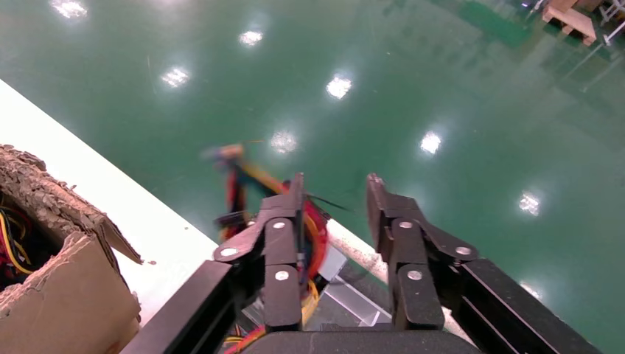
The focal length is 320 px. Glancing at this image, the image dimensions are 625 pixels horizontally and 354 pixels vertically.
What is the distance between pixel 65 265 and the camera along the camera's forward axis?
8.28 inches

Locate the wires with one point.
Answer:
[239, 187]

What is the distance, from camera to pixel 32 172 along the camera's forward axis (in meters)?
0.239

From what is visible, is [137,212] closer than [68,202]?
No

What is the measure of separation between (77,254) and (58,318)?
0.050 m

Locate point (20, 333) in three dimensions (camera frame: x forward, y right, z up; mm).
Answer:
(198, -183, -95)

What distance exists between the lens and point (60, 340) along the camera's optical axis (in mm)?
230

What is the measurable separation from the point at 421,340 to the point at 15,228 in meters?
0.316

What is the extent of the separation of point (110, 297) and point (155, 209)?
0.981 ft

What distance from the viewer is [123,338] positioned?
309mm

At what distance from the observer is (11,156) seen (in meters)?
0.240

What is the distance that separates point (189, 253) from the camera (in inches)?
20.54

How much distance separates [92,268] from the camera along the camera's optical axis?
0.233m

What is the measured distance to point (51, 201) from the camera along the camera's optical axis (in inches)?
9.23

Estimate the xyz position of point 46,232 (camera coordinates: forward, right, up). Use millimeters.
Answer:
(256, -216, -42)

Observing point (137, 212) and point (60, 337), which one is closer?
point (60, 337)

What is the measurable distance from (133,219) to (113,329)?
27.2 centimetres
